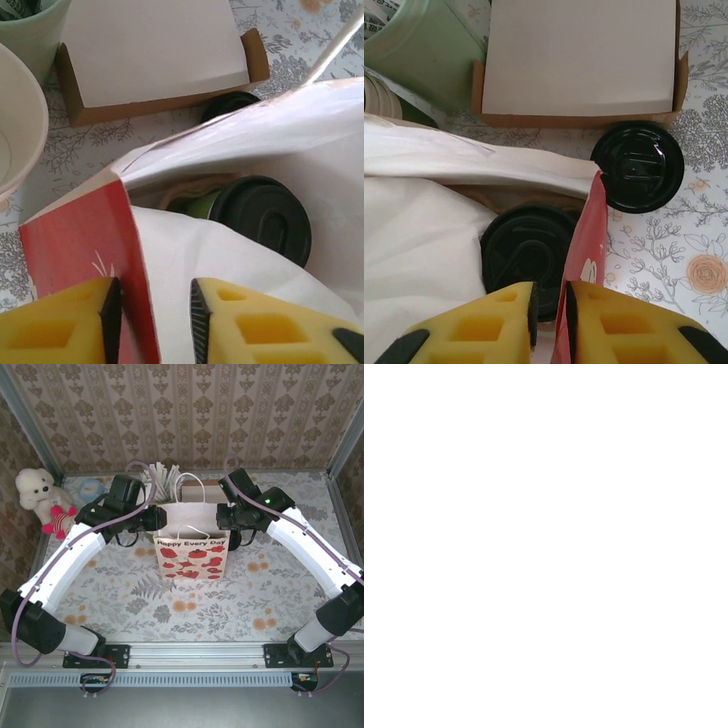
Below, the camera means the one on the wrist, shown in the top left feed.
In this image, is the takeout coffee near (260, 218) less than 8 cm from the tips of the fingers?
no
